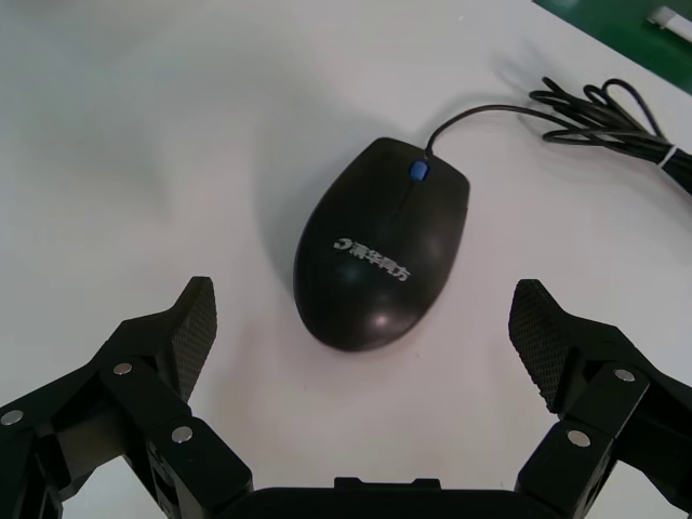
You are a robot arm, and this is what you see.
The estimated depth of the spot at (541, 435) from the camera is 210 mm.
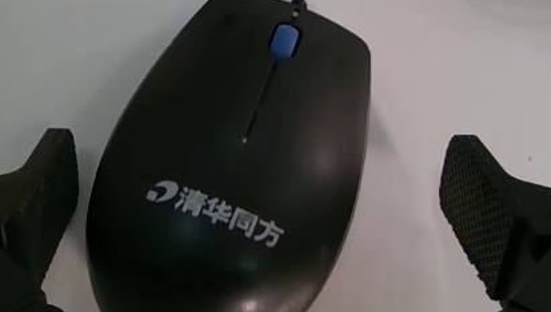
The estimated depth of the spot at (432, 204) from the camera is 191 mm.
